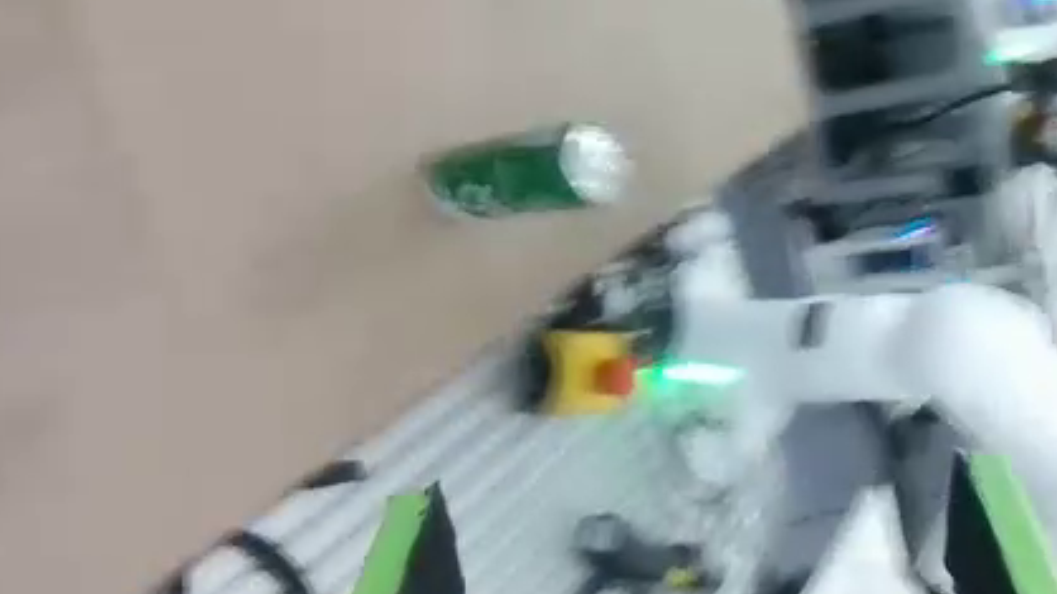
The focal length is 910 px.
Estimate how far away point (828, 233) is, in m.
3.24
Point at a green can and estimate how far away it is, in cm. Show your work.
Position in the image: (565, 168)
Edge pixels: (525, 136), (532, 211)
Size in pixels = √((532 − 525)² + (211 − 136)²) = 75 px
Actual size ≈ 4.7 cm
Distance from the camera = focal length × actual size / size in pixels = 910 × 4.7 / 75 = 57.0 cm
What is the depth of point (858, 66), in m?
2.90
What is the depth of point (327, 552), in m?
0.67
